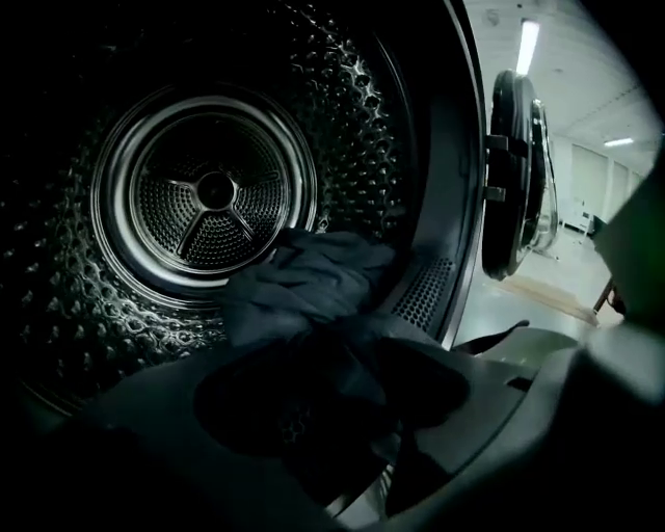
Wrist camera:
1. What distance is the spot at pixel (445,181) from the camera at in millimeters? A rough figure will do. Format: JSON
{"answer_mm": 170}
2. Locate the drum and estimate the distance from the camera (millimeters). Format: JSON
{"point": [213, 192], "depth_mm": 309}
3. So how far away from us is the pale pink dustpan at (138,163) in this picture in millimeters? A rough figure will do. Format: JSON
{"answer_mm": null}
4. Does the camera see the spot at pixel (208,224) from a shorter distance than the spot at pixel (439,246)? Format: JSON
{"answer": false}
